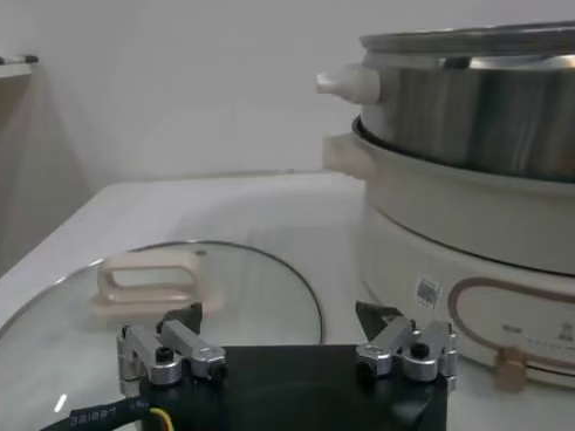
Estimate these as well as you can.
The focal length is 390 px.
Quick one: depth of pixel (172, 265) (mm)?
294
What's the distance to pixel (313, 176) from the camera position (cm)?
66.6
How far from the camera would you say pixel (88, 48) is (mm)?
588
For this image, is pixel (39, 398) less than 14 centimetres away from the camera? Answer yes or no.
no
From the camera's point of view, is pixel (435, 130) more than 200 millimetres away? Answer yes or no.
yes
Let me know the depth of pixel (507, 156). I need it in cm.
21.3
